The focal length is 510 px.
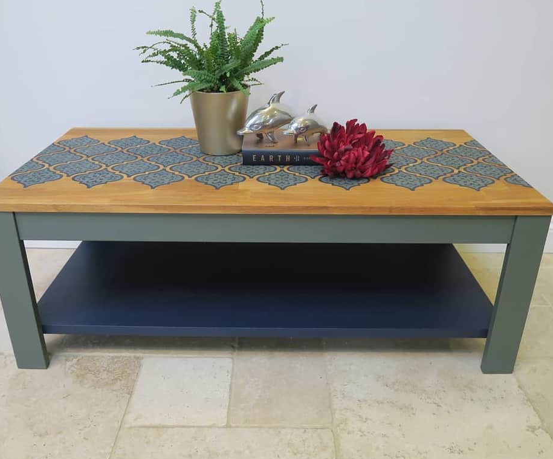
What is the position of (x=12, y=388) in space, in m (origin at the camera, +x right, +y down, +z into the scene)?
(-0.63, 0.38, 1.22)

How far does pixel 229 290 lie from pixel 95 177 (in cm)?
45

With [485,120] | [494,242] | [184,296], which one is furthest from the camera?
[485,120]

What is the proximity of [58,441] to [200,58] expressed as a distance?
958mm

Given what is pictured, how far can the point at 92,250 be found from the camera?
1.56 m

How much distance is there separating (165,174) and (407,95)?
864 mm

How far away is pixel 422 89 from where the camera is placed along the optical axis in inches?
64.5

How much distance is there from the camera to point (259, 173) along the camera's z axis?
49.2 inches

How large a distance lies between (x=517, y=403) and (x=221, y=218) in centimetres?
81

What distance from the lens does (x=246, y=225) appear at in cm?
111

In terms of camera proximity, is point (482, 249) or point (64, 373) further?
point (482, 249)

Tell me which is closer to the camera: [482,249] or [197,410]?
[197,410]

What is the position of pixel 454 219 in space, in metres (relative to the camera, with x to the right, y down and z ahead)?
(0.39, -0.02, 1.11)

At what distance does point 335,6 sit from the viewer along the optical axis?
1.52 meters

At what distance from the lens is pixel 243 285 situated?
139 centimetres

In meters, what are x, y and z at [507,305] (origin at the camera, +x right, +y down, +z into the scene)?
(0.54, 0.18, 1.20)

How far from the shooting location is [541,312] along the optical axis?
1532 millimetres

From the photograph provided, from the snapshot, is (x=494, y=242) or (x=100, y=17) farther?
(x=100, y=17)

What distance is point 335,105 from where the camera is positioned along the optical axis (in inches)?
65.3

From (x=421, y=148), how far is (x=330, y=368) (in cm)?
67

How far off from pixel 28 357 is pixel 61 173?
469mm

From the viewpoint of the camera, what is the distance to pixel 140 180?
1.20 m

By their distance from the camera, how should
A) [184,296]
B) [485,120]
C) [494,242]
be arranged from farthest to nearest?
[485,120]
[184,296]
[494,242]
